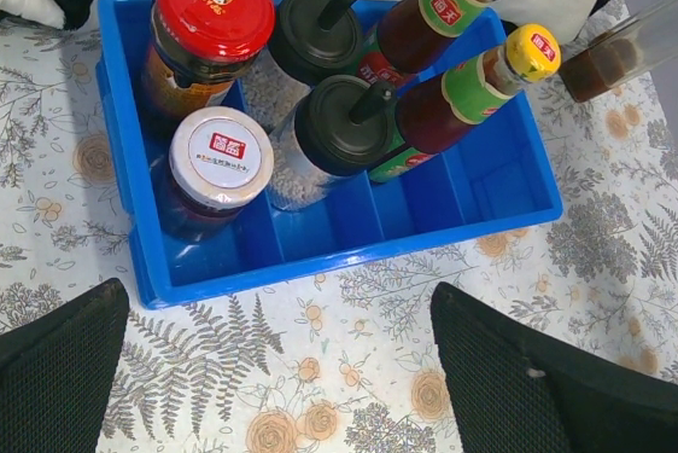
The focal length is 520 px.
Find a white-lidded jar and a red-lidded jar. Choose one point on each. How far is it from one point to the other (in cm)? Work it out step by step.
White-lidded jar: pixel (216, 175), depth: about 29.8 cm
Red-lidded jar: pixel (212, 12), depth: about 27.5 cm
Offset across the image: about 8.5 cm
Depth offset = 29.8 - 27.5 = 2.3 cm
Total distance = sqrt(offset across the image^2 + depth offset^2) = sqrt(8.5^2 + 2.3^2) = 8.8 cm
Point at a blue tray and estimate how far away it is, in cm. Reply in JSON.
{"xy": [479, 191], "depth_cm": 50.1}
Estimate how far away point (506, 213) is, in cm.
47.7
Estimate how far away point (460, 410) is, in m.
0.124
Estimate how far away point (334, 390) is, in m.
0.406
